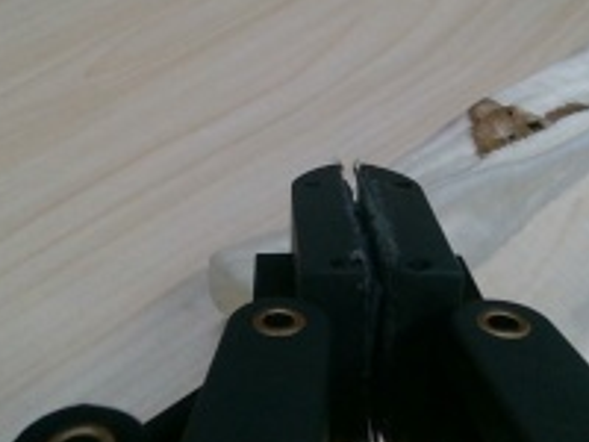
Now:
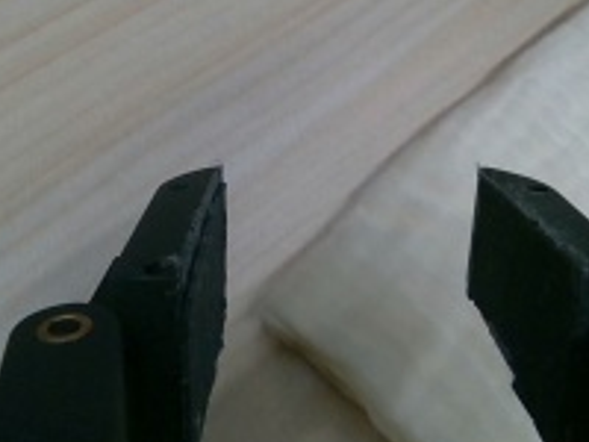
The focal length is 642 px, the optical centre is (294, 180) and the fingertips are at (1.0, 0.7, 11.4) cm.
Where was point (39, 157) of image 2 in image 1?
[142, 285]
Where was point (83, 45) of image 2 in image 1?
[174, 206]
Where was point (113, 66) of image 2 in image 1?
[194, 221]
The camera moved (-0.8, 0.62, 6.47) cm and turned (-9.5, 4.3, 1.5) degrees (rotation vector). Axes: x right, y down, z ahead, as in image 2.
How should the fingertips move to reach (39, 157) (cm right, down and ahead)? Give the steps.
In image 1: (142, 285)
Lens distortion: small
With the camera's turn undone = (142, 285) rotated by (9.5, -4.3, -1.5) degrees = (94, 183)
Shift in x = 94 - 39 = 55 px
Pixels from centre = 94 - 294 = -200 px
Depth = (focal length * move right - pixels from centre * move ahead) / shift = (642 * (-0.8) - (-200) * 6.47) / 55 = (-513.6 - (-1294)) / 55 = 780.4 / 55 = 14.2 cm
Right of the camera = (x - centre x) * depth / focal length = (39 - 294) * 14.2 / 642 = -5.6 cm
Down from the camera = (y - centre y) * depth / focal length = (157 - 180) * 14.2 / 642 = -0.5 cm
From the fingertips = (right, down, depth) - fingertips = (-5.6, -0.5, 14.2) - (1.0, 0.7, 11.4) = (-6.6, -1.2, 2.8) cm
Would the fingertips close on that exact spot? no
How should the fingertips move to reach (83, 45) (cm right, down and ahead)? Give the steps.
In image 1: (174, 206)
Lens distortion: small
With the camera's turn undone = (174, 206) rotated by (9.5, -4.3, -1.5) degrees = (122, 102)
Shift in y = 102 - 45 = 57 px
Pixels from centre = 102 - 180 = -78 px
Depth = (focal length * move down - pixels from centre * move ahead) / shift = (642 * 0.62 - (-78) * 6.47) / 57 = (398.04 - (-504.66)) / 57 = 902.7 / 57 = 15.8 cm
Right of the camera = (x - centre x) * depth / focal length = (83 - 294) * 15.8 / 642 = -5.2 cm
Down from the camera = (y - centre y) * depth / focal length = (45 - 180) * 15.8 / 642 = -3.3 cm
From the fingertips = (right, down, depth) - fingertips = (-5.2, -3.3, 15.8) - (1.0, 0.7, 11.4) = (-6.2, -4.0, 4.4) cm
Would the fingertips close on that exact spot? no
